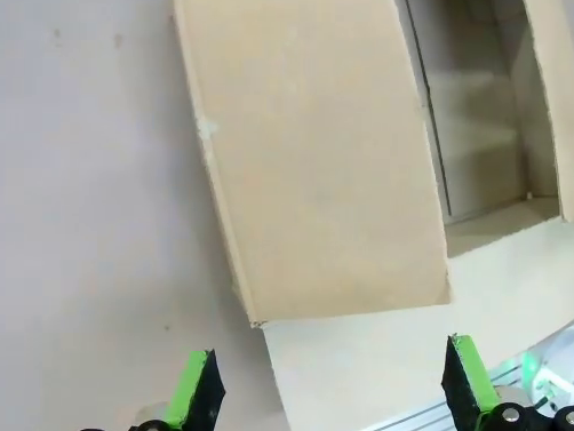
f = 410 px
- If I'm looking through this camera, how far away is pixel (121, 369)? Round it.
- 0.34 m
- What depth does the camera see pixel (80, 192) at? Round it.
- 0.32 m
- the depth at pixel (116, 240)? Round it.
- 0.33 m
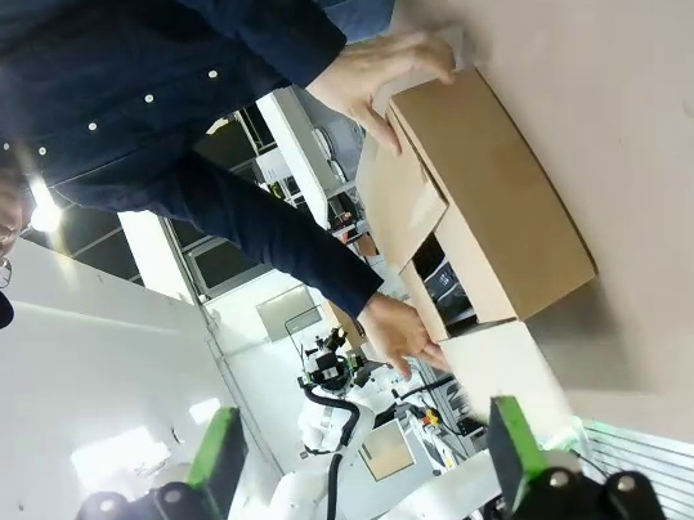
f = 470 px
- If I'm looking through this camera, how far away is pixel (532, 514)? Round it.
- 0.08 m
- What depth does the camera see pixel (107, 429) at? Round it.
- 2.73 m
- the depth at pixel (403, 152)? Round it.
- 0.48 m
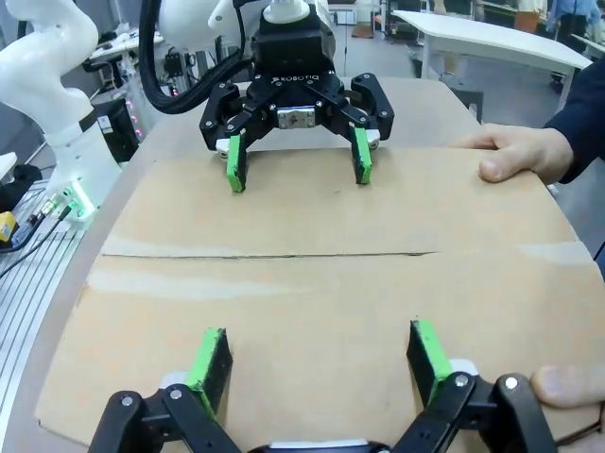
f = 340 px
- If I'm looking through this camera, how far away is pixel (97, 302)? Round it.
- 0.16 m
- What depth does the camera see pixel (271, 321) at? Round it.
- 0.15 m
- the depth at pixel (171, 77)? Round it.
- 1.75 m
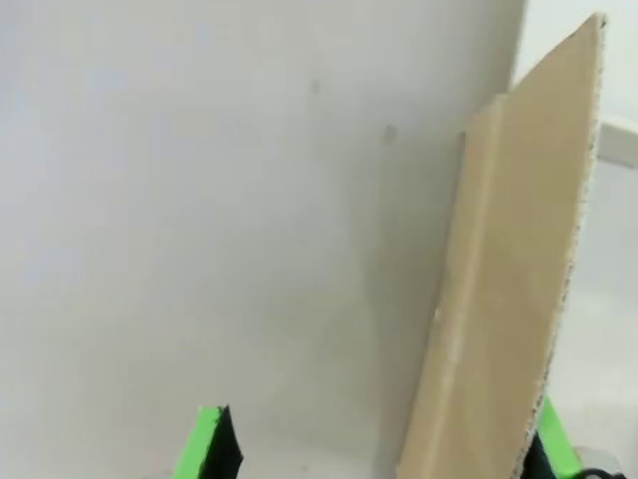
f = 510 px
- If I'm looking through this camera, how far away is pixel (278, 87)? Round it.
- 0.34 m
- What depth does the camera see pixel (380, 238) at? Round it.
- 0.34 m
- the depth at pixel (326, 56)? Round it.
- 0.33 m
